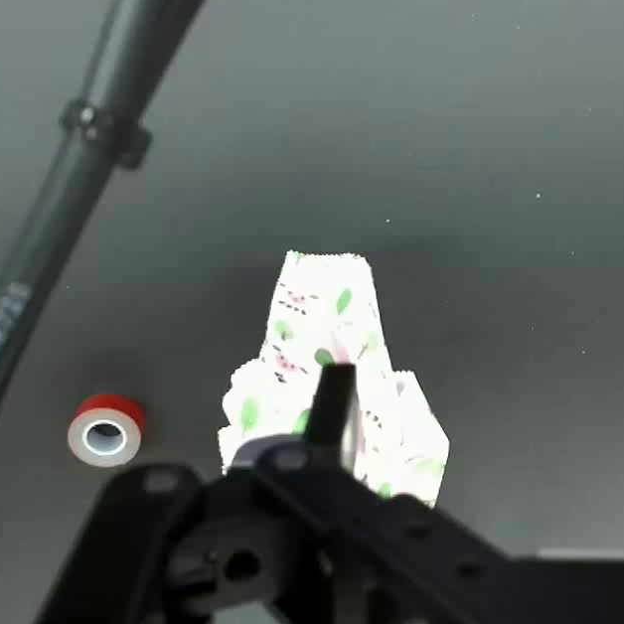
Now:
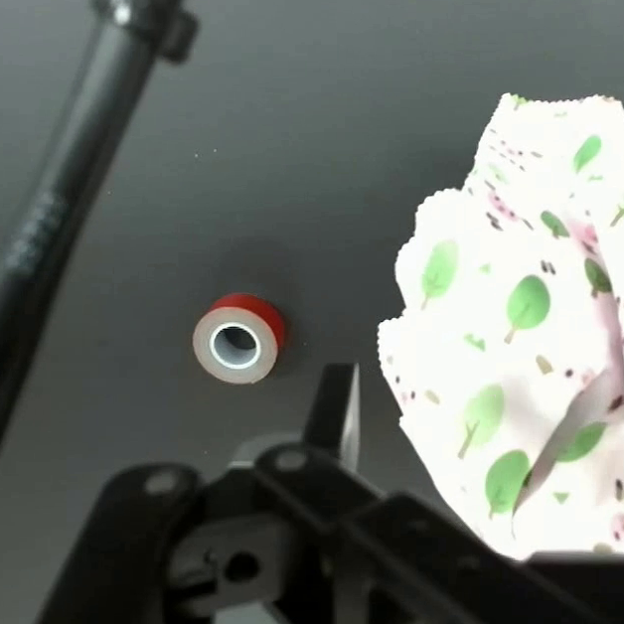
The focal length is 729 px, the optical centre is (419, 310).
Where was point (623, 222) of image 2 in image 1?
[365, 355]
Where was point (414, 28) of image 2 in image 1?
[222, 185]
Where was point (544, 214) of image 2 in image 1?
[317, 352]
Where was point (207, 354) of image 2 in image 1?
[80, 446]
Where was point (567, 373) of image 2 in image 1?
hidden
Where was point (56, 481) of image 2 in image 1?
out of view
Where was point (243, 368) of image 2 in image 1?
[113, 454]
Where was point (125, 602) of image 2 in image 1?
on the gripper
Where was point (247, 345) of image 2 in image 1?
[115, 436]
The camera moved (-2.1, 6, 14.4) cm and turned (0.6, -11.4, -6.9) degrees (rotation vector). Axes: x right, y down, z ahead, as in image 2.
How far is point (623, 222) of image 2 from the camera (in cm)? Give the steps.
In image 1: (365, 355)
Lens distortion: small
Without the rotation = (365, 355) rotated by (-0.6, 11.4, 6.9) degrees = (505, 365)
Parallax in y = 365 − 222 = 143 px
Pixels from centre = 365 − 310 = 55 px
Depth = (focal length × move down − pixels from centre × move ahead) ÷ parallax = (729 × 6 − 55 × 14.4) ÷ 143 = (4374 − 792) ÷ 143 = 3582 ÷ 143 = 25.0 cm
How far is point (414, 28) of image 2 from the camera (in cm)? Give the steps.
In image 1: (222, 185)
Lens distortion: small
Without the rotation = (222, 185) rotated by (-0.6, 11.4, 6.9) degrees = (387, 183)
Parallax in y = 183 − 28 = 155 px
Pixels from centre = 183 − 310 = -127 px
Depth = (focal length × move down − pixels from centre × move ahead) ÷ parallax = (729 × 6 − (-127) × 14.4) ÷ 155 = (4374 − (-1828.8)) ÷ 155 = 6202.8 ÷ 155 = 40.0 cm
